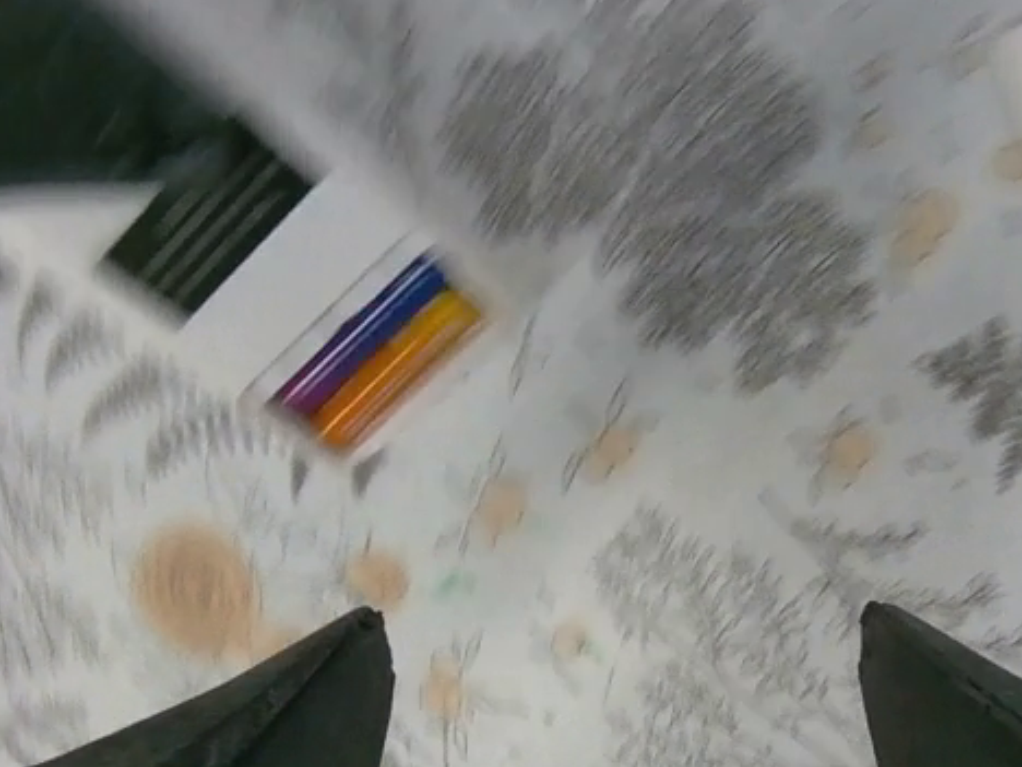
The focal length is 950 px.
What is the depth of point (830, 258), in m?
0.237
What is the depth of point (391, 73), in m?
0.243
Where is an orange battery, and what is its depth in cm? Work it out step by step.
Pixel: (385, 379)
Edges: (324, 440), (464, 299)
Span in pixels = √((464 − 324)² + (440 − 299)²) = 199 px
True span ≈ 4.0 cm
Distance from the camera = focal length × true span / span in pixels = 950 × 4.0 / 199 = 19.1 cm
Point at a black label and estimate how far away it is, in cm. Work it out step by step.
Pixel: (217, 210)
Edges: (145, 287), (272, 152)
Span in pixels = √((272 − 145)² + (287 − 152)²) = 185 px
True span ≈ 3.1 cm
Distance from the camera = focal length × true span / span in pixels = 950 × 3.1 / 185 = 15.9 cm
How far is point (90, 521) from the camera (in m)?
0.279
